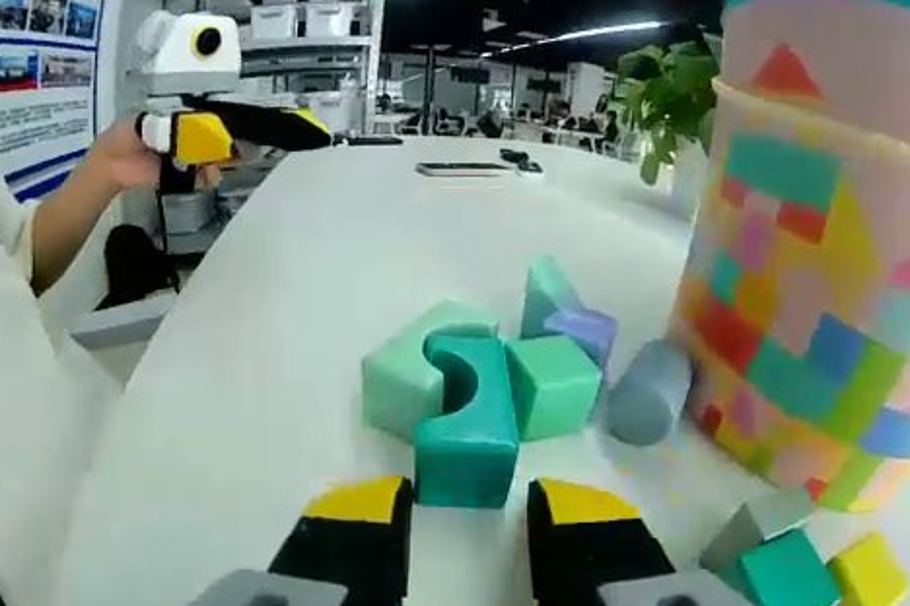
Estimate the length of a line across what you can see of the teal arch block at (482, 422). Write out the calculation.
Real size ≈ 2.8 cm
Edge pixels: (420, 422), (516, 422)
Apparent size = 516 - 420 = 96 px
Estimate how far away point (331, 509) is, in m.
0.08
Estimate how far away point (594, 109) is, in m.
5.29
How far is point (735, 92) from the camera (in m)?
0.13
